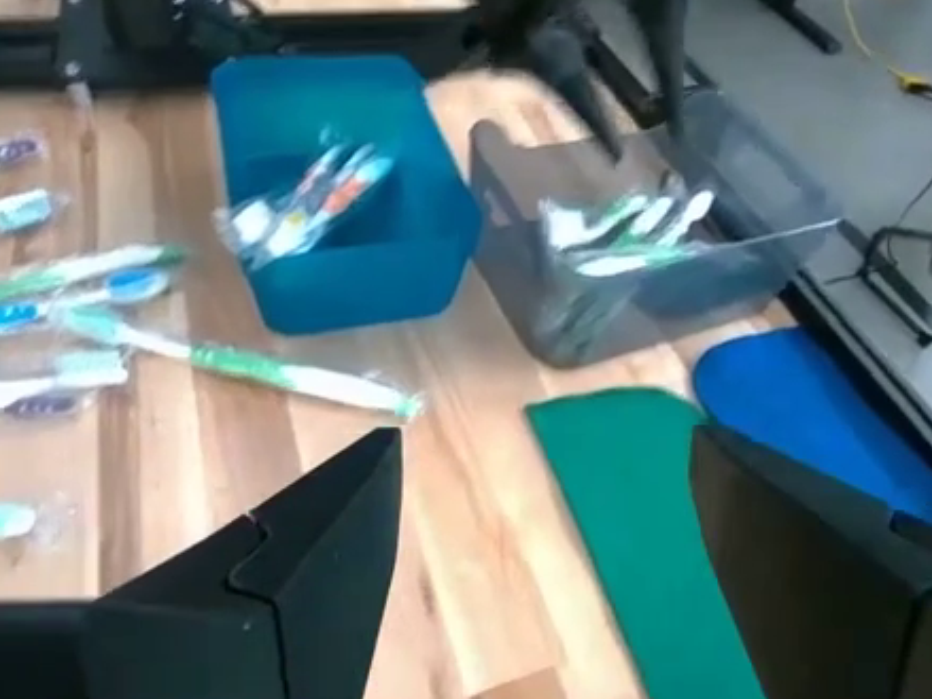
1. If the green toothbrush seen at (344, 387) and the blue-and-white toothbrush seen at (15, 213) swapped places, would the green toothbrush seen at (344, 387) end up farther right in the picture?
No
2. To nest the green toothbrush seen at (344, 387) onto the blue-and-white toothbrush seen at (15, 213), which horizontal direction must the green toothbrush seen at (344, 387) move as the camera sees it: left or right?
Left
